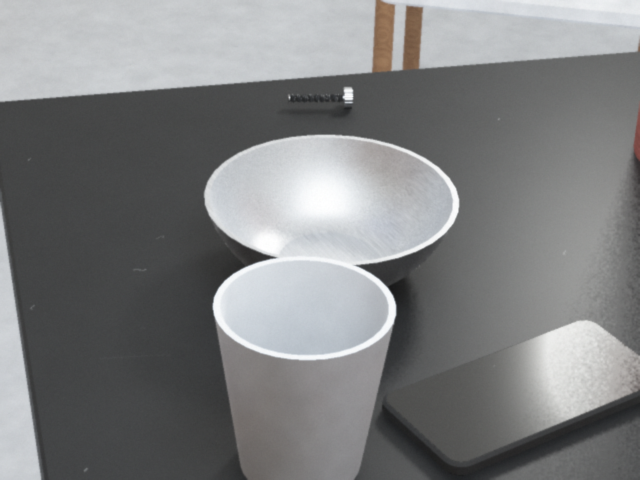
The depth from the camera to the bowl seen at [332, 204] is 106.7 centimeters.
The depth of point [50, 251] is 103.7 centimeters.
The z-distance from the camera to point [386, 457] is 88.5 centimeters.
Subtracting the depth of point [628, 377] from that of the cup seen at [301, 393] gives -12.5 centimeters.
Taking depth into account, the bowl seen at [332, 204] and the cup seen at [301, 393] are 27.4 centimeters apart.
